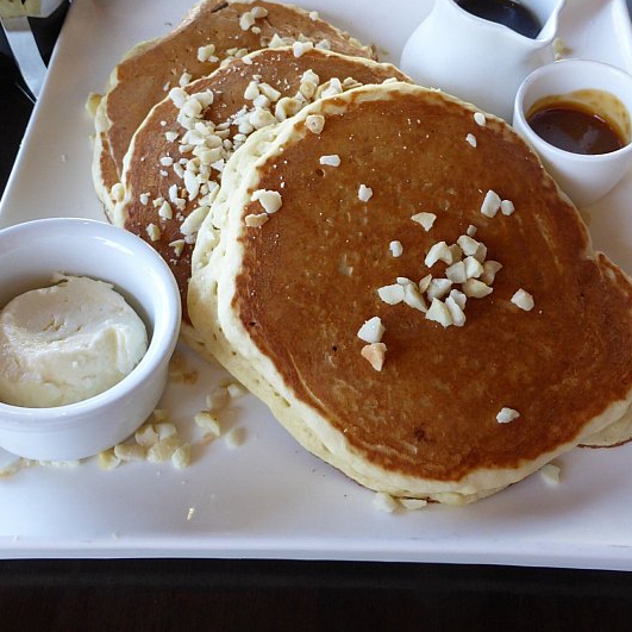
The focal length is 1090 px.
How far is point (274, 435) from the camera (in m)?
0.363
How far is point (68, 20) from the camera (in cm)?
45.3
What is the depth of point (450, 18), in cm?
41.7
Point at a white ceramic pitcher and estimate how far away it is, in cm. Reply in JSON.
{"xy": [480, 39], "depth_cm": 41.2}
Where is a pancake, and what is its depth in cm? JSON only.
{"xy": [417, 355], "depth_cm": 35.0}
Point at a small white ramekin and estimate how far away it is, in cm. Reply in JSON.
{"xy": [577, 166], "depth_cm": 39.6}
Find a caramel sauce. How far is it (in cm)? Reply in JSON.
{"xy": [581, 121], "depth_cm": 42.0}
